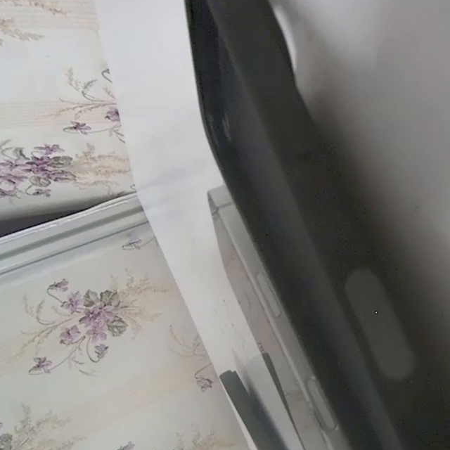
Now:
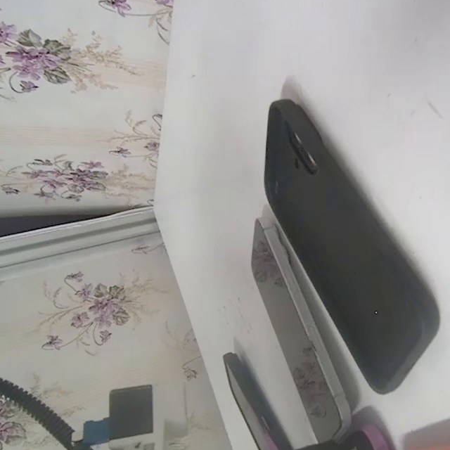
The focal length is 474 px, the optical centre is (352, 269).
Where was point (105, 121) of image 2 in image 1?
[45, 88]
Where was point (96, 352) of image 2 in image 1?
[93, 371]
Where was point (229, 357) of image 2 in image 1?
[228, 377]
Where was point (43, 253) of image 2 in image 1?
[17, 263]
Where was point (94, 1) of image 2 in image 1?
out of view
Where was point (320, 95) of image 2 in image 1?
out of view
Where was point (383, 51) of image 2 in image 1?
out of view
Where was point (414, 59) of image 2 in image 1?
out of view
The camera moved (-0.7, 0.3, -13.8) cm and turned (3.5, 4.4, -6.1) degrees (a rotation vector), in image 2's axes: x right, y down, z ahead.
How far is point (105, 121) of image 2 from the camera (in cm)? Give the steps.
Same point in image 1: (45, 88)
Lens distortion: small, but non-square pixels can throw off triangulation
Depth ≈ 56.6 cm
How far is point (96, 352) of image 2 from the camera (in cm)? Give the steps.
Same point in image 1: (93, 371)
Lens distortion: small, but non-square pixels can throw off triangulation
Depth ≈ 71.2 cm
